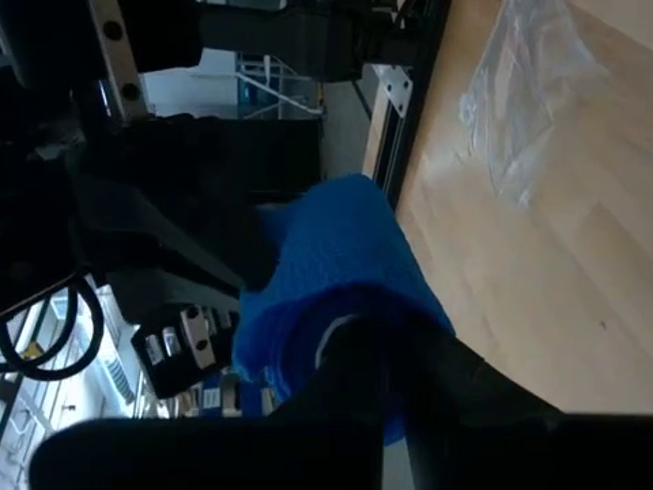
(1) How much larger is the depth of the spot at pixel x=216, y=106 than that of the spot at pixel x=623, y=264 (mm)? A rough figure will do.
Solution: Approximately 4593 mm
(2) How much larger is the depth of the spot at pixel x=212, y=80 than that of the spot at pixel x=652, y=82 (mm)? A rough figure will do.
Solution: Approximately 4521 mm
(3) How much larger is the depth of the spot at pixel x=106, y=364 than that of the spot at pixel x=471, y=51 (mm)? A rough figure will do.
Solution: Approximately 4949 mm
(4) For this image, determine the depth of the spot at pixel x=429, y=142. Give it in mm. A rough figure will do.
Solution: Approximately 526 mm
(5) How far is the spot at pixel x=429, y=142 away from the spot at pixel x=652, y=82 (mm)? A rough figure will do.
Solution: Approximately 299 mm
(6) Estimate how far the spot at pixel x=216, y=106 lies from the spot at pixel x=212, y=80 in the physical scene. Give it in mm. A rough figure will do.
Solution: Approximately 264 mm
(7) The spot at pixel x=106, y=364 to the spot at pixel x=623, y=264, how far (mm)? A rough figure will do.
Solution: Approximately 5991 mm
